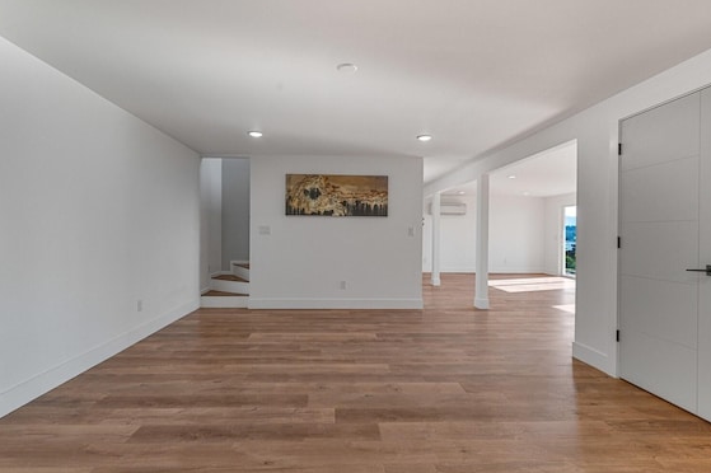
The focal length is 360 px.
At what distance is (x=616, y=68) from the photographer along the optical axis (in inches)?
105

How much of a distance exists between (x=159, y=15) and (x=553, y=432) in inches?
133

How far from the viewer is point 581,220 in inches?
144

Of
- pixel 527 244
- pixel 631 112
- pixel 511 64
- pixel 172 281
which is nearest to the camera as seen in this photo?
pixel 511 64

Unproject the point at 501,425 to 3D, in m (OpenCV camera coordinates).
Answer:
(0.93, 1.20, 2.30)

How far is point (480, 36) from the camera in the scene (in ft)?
7.23

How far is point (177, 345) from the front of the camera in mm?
3769

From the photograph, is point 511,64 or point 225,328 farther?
point 225,328

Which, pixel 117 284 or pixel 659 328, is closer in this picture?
pixel 659 328

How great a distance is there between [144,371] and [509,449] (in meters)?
2.87

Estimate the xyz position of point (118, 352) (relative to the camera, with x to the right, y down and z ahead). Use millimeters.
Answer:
(-2360, 1158, 3456)

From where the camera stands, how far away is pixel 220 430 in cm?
214

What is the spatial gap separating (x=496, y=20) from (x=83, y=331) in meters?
3.84

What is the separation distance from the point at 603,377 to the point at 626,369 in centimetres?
19

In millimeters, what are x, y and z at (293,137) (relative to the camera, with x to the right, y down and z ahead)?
(-821, -1285, 4610)

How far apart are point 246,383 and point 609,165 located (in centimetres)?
369

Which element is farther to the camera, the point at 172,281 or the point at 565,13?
the point at 172,281

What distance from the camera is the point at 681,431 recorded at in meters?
2.29

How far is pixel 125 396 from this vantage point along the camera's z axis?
256 centimetres

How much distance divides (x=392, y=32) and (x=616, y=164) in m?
2.42

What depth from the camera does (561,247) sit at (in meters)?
11.1

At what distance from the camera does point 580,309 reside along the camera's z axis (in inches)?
144

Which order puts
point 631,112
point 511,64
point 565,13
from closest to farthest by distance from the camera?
1. point 565,13
2. point 511,64
3. point 631,112
